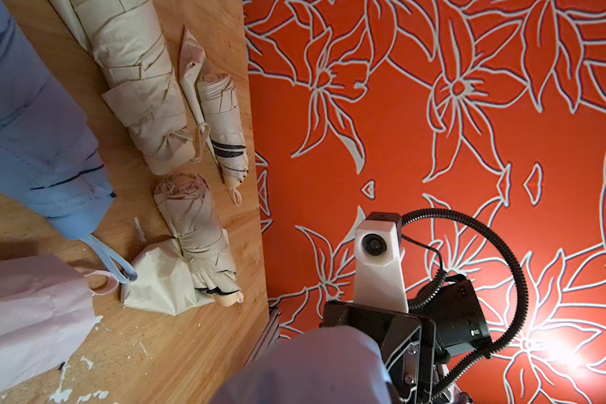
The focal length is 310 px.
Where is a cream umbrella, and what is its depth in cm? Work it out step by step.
Location: (207, 83)
Opposite edges: (197, 121), (239, 108)
Size in pixels = √((239 − 197)² + (121 − 108)²) = 44 px
Physical size ≈ 6.2 cm
Depth = focal length × physical size / size in pixels = 310 × 6.2 / 44 = 43.7 cm
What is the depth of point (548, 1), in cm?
62.5
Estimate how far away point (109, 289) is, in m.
0.274
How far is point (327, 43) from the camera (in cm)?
69.5
